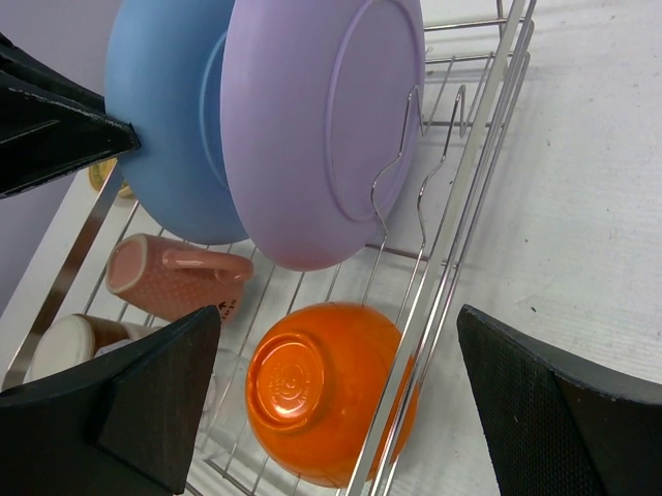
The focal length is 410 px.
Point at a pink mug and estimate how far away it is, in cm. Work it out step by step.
Location: (169, 278)
Edges: (107, 265), (241, 297)
Size in pixels = √((241 - 107)² + (297 - 265)²) = 138 px
Actual size ≈ 10.0 cm
Distance from the camera = focal length × actual size / size in pixels = 410 × 10.0 / 138 = 29.7 cm
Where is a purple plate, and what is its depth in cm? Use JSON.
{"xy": [321, 74], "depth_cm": 17.0}
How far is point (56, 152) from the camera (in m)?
0.204
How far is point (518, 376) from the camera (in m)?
0.098
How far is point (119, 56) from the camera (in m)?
0.203
